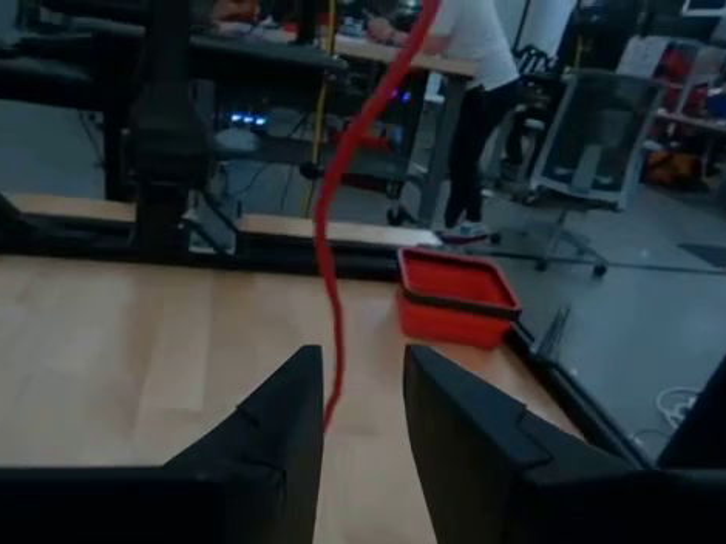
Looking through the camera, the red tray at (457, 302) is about 46.3 centimetres away.
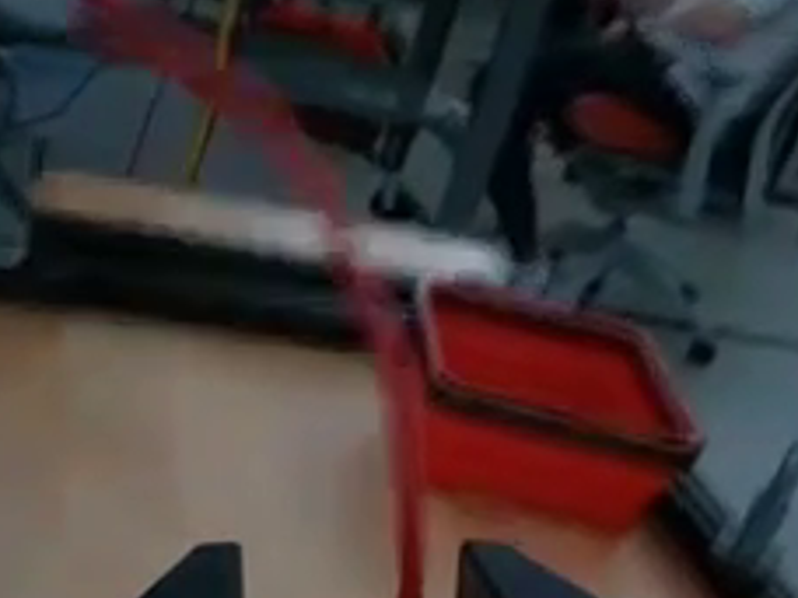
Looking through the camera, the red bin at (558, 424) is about 44.1 centimetres away.
